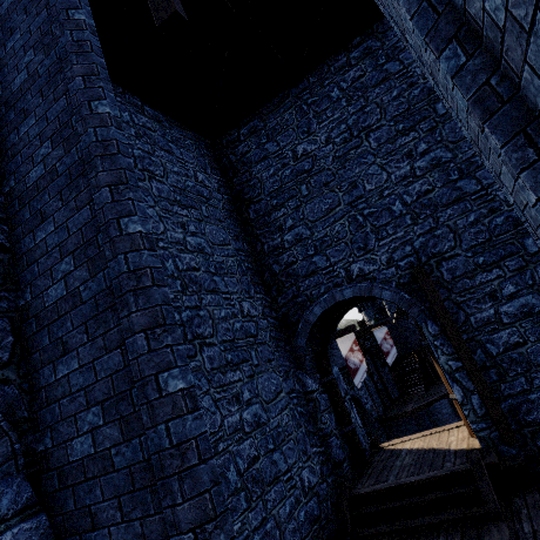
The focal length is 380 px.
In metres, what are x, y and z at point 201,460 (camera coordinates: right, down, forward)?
(-0.54, 1.47, 3.01)

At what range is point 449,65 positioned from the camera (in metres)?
2.36

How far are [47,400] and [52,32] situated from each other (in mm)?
4310

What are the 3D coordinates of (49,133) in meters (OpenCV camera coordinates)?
(-2.55, -1.59, 4.20)

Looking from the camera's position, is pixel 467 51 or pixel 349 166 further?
pixel 349 166

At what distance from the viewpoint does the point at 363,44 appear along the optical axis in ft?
29.8

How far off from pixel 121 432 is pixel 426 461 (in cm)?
677

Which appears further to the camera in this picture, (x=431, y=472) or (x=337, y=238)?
(x=337, y=238)

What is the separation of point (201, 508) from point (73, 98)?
4.20m

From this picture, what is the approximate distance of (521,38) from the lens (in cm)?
169

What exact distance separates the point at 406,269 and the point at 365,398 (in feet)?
75.9

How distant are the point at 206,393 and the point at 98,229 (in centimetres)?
349

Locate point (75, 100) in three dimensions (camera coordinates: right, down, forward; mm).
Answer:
(-2156, -1885, 3998)

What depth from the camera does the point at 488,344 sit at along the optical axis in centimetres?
744

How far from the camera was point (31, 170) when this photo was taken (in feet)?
14.1

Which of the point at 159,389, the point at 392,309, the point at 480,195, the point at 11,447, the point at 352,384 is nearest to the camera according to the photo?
the point at 159,389

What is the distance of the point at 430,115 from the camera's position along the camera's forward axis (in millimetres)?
8237

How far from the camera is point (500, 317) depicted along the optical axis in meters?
7.38

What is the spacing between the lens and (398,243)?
8.36 m

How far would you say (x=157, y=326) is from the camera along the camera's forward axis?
10.8ft

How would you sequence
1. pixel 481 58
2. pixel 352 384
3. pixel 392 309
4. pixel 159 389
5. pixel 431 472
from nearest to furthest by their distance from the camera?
1. pixel 481 58
2. pixel 159 389
3. pixel 431 472
4. pixel 352 384
5. pixel 392 309

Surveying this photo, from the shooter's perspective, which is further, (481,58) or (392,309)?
(392,309)

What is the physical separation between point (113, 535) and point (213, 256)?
554 cm
